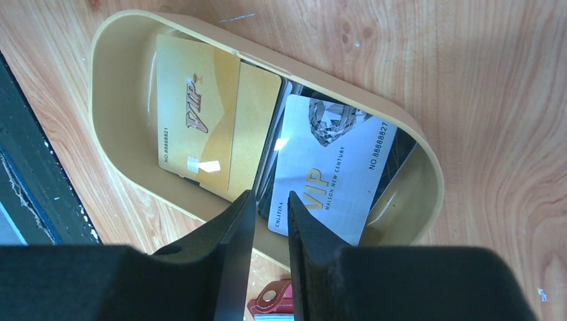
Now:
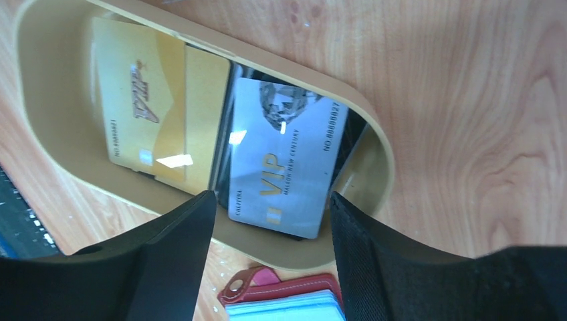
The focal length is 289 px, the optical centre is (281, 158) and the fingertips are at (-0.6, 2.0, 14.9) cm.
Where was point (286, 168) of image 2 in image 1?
[329, 184]
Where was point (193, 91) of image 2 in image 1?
[244, 104]
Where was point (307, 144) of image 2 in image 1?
[353, 161]
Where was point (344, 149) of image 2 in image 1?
[390, 169]
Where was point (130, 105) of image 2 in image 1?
[183, 115]
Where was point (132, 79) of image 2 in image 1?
[188, 91]
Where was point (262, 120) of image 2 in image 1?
[309, 135]
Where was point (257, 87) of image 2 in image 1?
[307, 104]
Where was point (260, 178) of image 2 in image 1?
[302, 192]
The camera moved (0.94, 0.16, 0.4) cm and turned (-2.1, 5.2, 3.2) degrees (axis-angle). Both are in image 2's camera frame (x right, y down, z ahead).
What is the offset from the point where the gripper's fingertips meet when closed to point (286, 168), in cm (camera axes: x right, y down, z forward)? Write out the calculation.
Same point in image 1: (329, 184)
Lens distortion: small
Corrected for the turn = (329, 184) rotated by (2.1, -5.2, -3.2) degrees = (303, 171)
Disparity in x = 303 - 286 = 17 px
Pixels from centre = 303 - 281 = 22 px
Depth = (focal length · move right - pixels from centre · move ahead) / disparity = (289 · 0.94 - 22 · 0.4) / 17 = (271.66 - 8.8) / 17 = 262.86 / 17 = 15.5 cm
Right of the camera = (x - centre x) · depth / focal length = (286 - 281) · 15.5 / 289 = 0.3 cm
Down from the camera = (y - centre y) · depth / focal length = (168 - 158) · 15.5 / 289 = 0.5 cm
Offset = (right, down, depth) - fingertips = (0.3, 0.5, 15.5) - (-0.6, 2.0, 14.9) = (0.9, -1.5, 0.6) cm
Between the fingers? maybe
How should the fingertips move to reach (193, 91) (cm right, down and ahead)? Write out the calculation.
Same point in image 1: (244, 104)
Lens distortion: small
Corrected for the turn = (244, 104) rotated by (2.1, -5.2, -3.2) degrees = (213, 95)
Disparity in x = 213 - 193 = 20 px
Pixels from centre = 213 - 281 = -68 px
Depth = (focal length · move right - pixels from centre · move ahead) / disparity = (289 · 0.94 - (-68) · 0.4) / 20 = (271.66 - (-27.2)) / 20 = 298.86 / 20 = 14.9 cm
Right of the camera = (x - centre x) · depth / focal length = (193 - 281) · 14.9 / 289 = -4.5 cm
Down from the camera = (y - centre y) · depth / focal length = (91 - 158) · 14.9 / 289 = -3.5 cm
Offset = (right, down, depth) - fingertips = (-4.5, -3.5, 14.9) - (-0.6, 2.0, 14.9) = (-3.9, -5.5, 0.0) cm
Between the fingers? no
